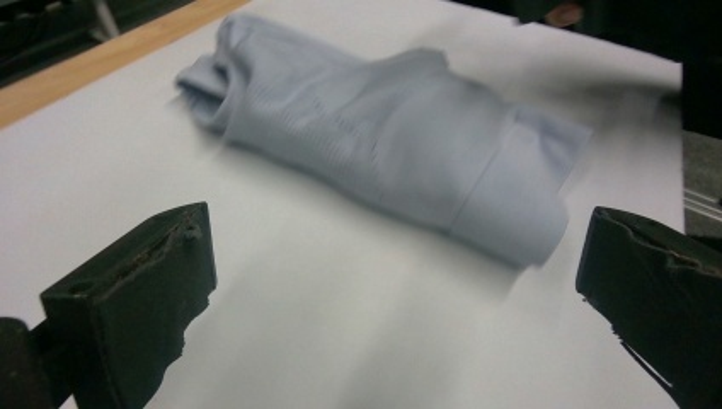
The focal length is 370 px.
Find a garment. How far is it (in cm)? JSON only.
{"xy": [392, 140], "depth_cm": 24.2}
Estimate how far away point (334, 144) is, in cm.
25.6
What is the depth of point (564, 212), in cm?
22.4
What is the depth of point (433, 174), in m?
0.23
